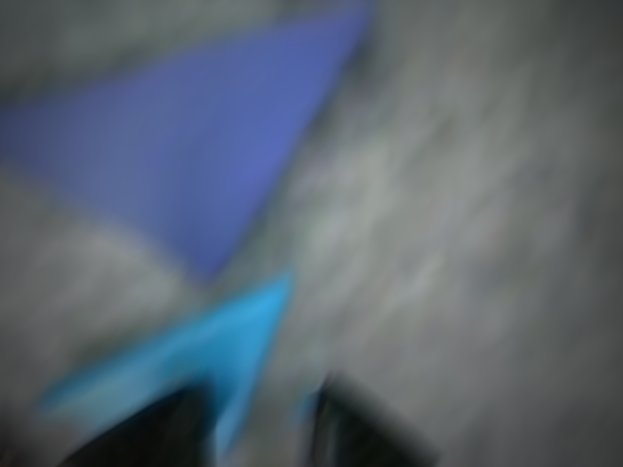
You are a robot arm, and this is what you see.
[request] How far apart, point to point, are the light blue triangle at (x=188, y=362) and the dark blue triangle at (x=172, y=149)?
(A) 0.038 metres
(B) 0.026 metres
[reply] A
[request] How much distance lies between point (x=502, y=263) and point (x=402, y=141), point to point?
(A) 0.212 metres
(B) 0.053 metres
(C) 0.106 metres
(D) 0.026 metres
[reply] D
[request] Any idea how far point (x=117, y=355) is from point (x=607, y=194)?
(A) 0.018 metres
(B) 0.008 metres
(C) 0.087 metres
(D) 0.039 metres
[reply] C
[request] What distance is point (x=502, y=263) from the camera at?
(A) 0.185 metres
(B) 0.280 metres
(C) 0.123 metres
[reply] C
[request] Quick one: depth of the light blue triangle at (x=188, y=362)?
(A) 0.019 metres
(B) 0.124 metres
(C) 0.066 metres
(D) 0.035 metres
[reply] B
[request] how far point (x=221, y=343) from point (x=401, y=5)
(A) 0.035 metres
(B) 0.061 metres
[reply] B
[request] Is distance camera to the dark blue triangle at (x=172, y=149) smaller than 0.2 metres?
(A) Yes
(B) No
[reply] A
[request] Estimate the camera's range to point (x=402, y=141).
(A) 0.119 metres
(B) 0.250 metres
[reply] A
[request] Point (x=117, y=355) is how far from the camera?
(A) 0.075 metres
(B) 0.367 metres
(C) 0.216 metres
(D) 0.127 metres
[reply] D
